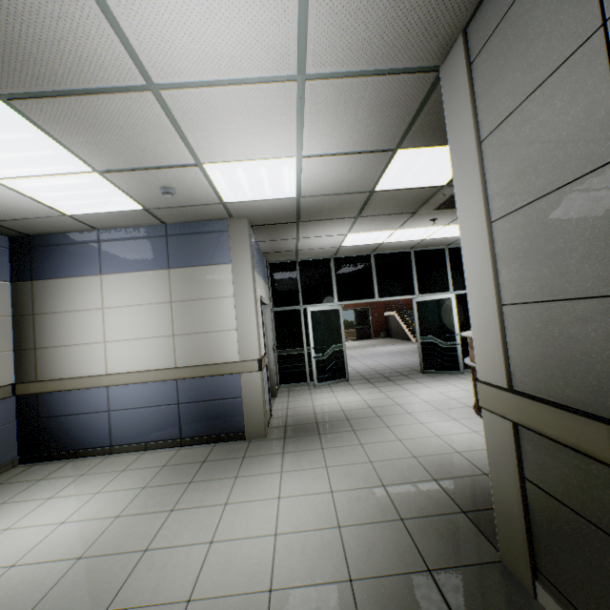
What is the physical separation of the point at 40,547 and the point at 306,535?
7.18 feet

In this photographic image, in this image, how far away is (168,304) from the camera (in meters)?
4.54

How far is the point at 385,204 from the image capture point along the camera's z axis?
464cm

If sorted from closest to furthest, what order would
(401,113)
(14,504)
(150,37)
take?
(150,37), (401,113), (14,504)

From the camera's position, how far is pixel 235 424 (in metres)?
4.47

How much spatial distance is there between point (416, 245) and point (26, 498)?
8189mm

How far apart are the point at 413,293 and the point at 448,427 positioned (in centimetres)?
445

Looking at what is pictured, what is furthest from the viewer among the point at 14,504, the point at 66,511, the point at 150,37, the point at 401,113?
the point at 14,504

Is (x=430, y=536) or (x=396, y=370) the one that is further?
(x=396, y=370)

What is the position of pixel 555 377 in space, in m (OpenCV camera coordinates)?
(1.18, 0.35, 1.44)

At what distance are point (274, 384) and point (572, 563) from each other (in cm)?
580

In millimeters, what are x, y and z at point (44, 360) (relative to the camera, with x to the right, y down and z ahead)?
(-3793, 811, 4438)

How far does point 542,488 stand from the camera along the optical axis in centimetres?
159

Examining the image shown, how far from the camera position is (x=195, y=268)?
4582 mm

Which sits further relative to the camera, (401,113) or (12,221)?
(12,221)

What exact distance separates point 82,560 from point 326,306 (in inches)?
245

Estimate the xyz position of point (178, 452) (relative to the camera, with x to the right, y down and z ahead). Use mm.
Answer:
(-1748, 2039, 4223)

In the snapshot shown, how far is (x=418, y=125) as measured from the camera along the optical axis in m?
2.74

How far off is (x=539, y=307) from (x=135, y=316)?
4741 mm

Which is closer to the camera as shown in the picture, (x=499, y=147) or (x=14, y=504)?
(x=499, y=147)

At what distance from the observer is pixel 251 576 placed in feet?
6.59

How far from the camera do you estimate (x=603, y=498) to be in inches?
49.6

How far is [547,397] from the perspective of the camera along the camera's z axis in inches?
59.1
